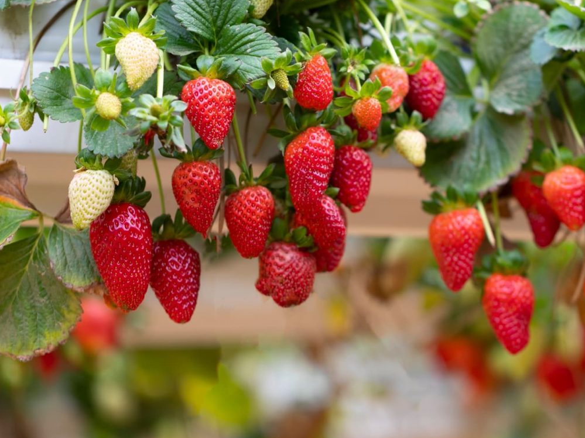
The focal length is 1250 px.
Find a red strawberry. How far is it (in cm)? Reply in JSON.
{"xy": [123, 252], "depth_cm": 54.3}
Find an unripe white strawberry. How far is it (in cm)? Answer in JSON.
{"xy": [89, 195], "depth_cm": 52.6}
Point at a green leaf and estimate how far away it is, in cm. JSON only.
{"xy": [16, 301], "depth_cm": 57.7}
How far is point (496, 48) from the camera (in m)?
0.663
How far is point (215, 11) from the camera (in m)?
0.551
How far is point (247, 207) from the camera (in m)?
0.565
